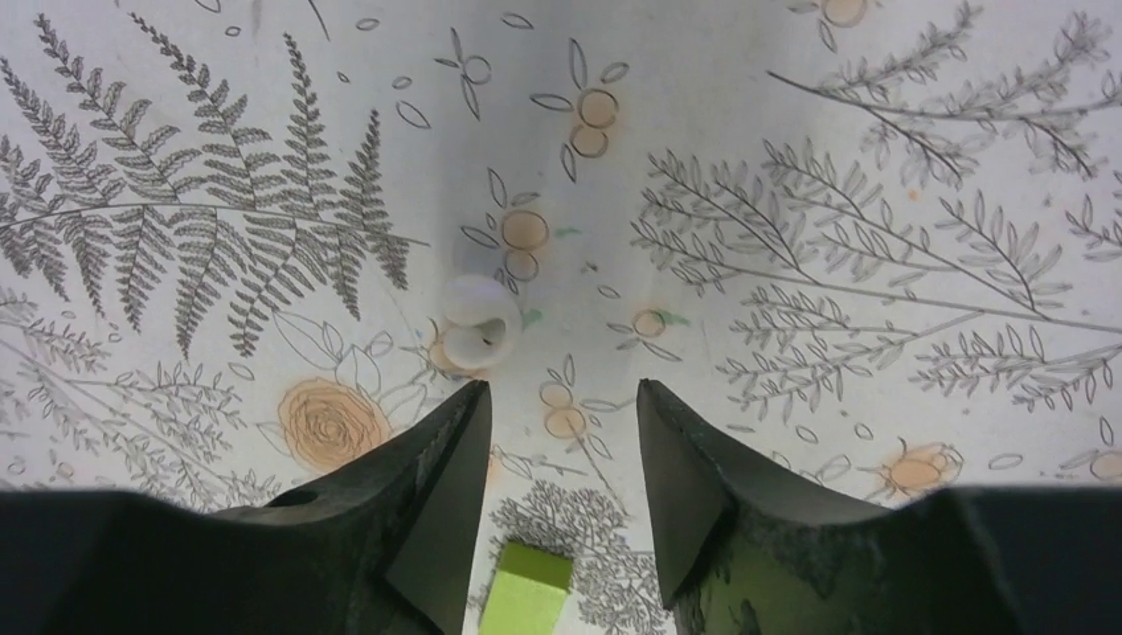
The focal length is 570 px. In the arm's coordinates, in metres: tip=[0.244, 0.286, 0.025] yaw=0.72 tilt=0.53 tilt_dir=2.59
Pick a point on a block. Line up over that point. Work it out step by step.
Block: pixel (527, 595)
Going straight down, the gripper lands at: (576, 360)
Gap right in the picture ≈ -0.015 m
Gap up in the picture ≈ -0.084 m
Picture right, in the arm's axes = (cos(yaw), sin(yaw)) = (cos(0.72), sin(0.72)) = (0.752, 0.659)
Picture up, in the arm's axes = (-sin(yaw), cos(yaw)) = (-0.659, 0.752)
Move = gap right × picture right + gap up × picture up = -0.015 × (0.752, 0.659) + (-0.084) × (-0.659, 0.752) = (0.044, -0.073) m
Goal = tip + move = (0.244, 0.286) + (0.044, -0.073) = (0.288, 0.213) m
Distance to move = √(0.044² + (-0.073)²) = 0.085 m
Lined up before moving (within 0.02 m)? 0.085 ≥ 0.02, so no
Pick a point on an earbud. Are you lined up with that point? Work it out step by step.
Earbud: pixel (480, 310)
Going straight down, the gripper lands at: (576, 360)
Gap right in the picture ≈ -0.029 m
Gap up in the picture ≈ 0.014 m
Picture right, in the arm's axes = (cos(yaw), sin(yaw)) = (cos(0.72), sin(0.72)) = (0.752, 0.659)
Picture up, in the arm's axes = (-sin(yaw), cos(yaw)) = (-0.659, 0.752)
Move = gap right × picture right + gap up × picture up = -0.029 × (0.752, 0.659) + 0.014 × (-0.659, 0.752) = (-0.031, -0.009) m
Goal = tip + move = (0.244, 0.286) + (-0.031, -0.009) = (0.213, 0.277) m
Distance to move = √((-0.031)² + (-0.009)²) = 0.032 m
Lined up (within 0.02 m)? 0.032 ≥ 0.02, so no
